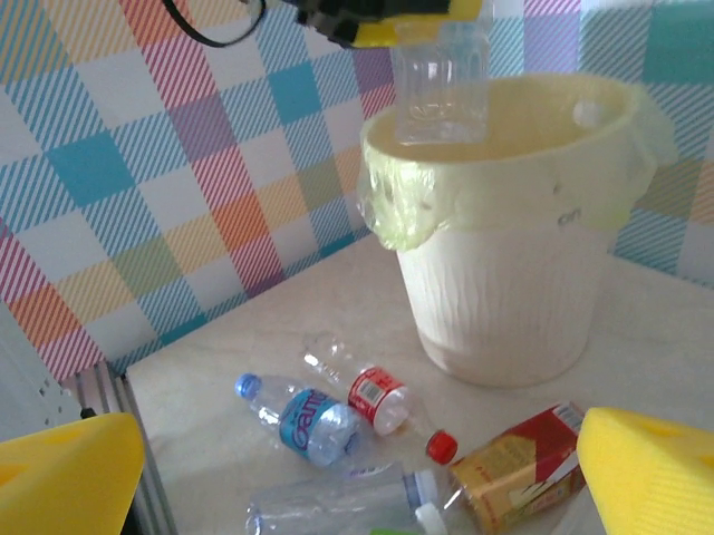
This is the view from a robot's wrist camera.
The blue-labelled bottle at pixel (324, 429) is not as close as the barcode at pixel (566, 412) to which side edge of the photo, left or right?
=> right
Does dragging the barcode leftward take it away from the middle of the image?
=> no
